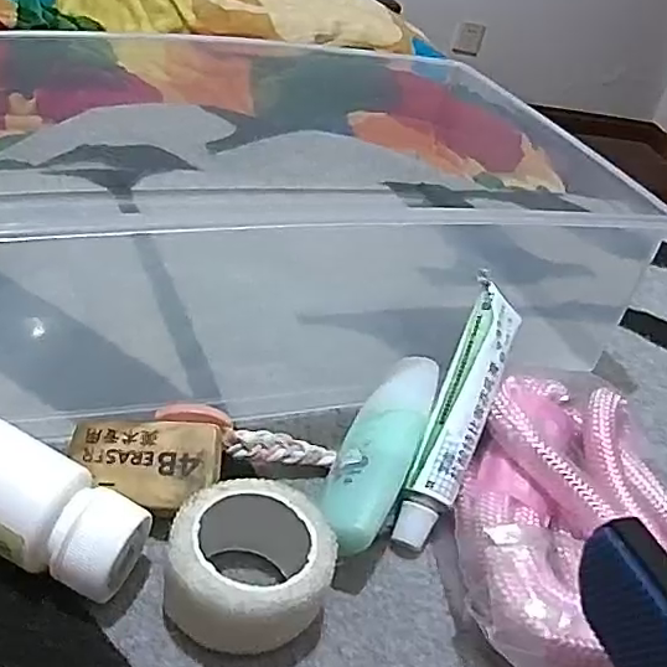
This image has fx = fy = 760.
After a horizontal flip of the picture, would the mint green bottle near column 378, row 450 sit further to the left or right than the white tape roll?
Answer:
Left.
If the robot turned its wrist camera as little as possible so that the white tube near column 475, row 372 just slipped out of view, would it turn left or right?
Answer:
Left.
Using pixel coordinates with the origin at the top-left corner, does the white tape roll have a smaller x value than the mint green bottle near column 378, row 450?
Answer:
Yes.
Suppose the lens faces north horizontally: is the white tube more to the east or west of the image centre?
Answer:
East.
